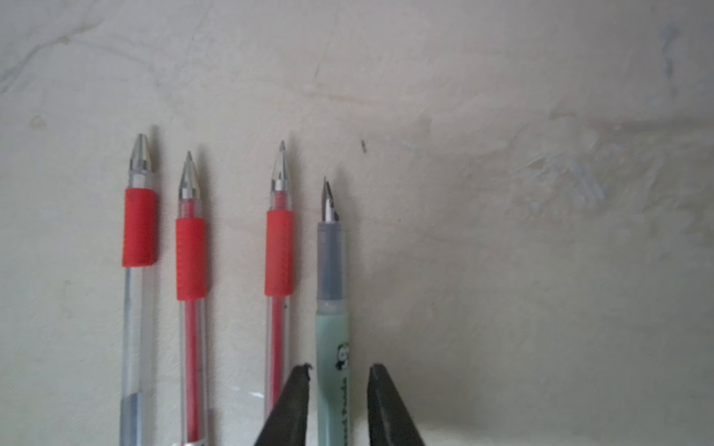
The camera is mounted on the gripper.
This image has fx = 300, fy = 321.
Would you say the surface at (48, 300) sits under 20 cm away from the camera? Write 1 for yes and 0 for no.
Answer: 1
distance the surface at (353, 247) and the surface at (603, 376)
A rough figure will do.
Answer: About 9 cm, straight-line.
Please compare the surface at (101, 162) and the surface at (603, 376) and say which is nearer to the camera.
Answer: The surface at (603, 376) is nearer.
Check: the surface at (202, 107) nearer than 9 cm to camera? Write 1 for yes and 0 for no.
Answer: 0
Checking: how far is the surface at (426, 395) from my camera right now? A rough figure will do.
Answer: Looks like 11 cm.
